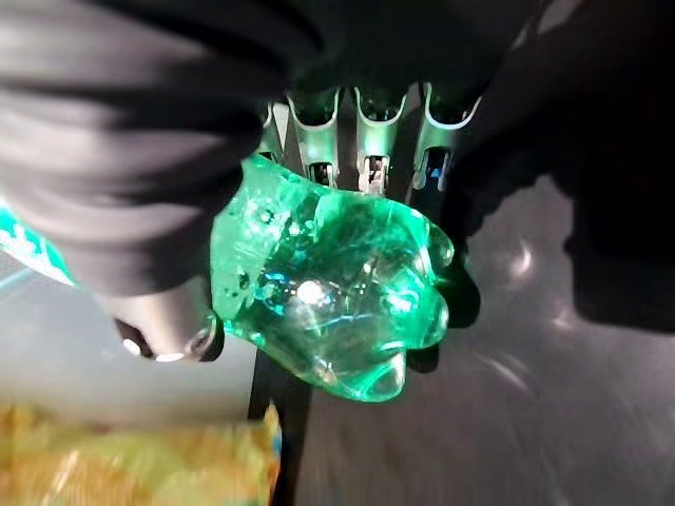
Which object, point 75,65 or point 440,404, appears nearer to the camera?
point 75,65

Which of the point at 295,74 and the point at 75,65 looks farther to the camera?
the point at 295,74

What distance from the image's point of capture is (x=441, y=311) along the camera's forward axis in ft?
0.36

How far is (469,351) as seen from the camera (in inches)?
5.17

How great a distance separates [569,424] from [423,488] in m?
0.07

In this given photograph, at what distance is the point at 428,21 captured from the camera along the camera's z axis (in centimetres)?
6.3

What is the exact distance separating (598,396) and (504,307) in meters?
0.04

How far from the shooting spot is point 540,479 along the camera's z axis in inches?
4.06

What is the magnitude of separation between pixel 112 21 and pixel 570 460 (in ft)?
0.46

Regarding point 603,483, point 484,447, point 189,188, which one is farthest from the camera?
point 484,447

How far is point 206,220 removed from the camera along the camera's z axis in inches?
2.57

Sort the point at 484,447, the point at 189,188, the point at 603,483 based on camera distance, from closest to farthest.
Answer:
the point at 189,188 → the point at 603,483 → the point at 484,447

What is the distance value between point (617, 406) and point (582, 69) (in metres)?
0.11

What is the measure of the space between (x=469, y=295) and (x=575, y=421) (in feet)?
0.17

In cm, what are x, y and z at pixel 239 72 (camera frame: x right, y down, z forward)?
(-1.2, -2.8, 4.8)

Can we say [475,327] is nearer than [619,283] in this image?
No

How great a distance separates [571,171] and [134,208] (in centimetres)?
12.6

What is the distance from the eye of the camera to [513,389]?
11.5cm

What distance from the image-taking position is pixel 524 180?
122mm

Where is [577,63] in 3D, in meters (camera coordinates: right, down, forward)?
(0.086, -0.069, 0.112)

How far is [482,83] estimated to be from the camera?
9.0 cm

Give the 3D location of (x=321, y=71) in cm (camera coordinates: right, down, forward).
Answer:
(0.0, -4.0, 6.7)

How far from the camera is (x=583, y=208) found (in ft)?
0.34
